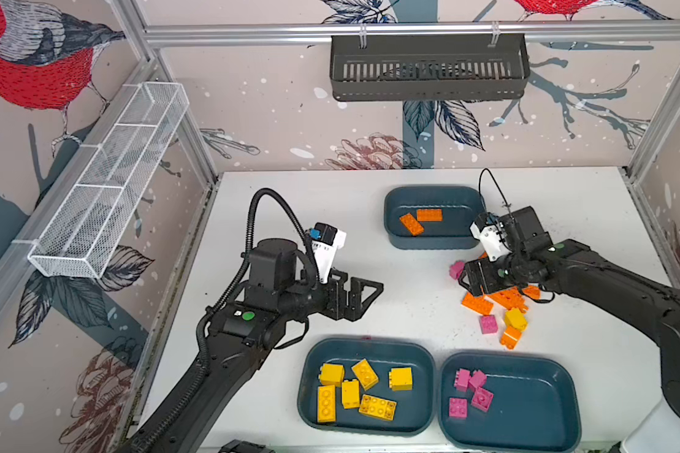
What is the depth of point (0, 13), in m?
0.65
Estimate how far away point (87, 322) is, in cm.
80.8
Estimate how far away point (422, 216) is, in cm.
113.8
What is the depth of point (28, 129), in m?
0.70
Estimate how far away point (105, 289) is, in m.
0.86
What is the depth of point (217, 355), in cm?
53.0
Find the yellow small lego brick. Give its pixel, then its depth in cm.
(516, 319), 93.8 cm
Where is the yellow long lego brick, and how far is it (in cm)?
(326, 395), 85.1 cm
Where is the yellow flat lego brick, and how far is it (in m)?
(362, 370), 0.876 m
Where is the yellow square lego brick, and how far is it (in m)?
(400, 378), 0.851 m
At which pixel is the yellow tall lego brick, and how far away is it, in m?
(351, 388), 0.835 m
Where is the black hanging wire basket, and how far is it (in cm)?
(386, 67), 110.3 cm
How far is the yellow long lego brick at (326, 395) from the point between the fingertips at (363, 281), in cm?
24.4
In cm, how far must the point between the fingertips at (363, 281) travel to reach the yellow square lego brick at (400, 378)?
21.3
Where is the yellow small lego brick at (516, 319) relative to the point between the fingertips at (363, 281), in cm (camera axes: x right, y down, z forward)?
31.1, 10.2, 14.0
